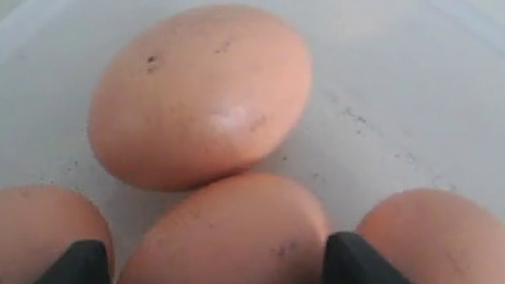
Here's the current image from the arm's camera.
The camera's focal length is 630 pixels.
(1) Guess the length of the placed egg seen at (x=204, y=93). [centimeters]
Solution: It's about 5.6 cm long.
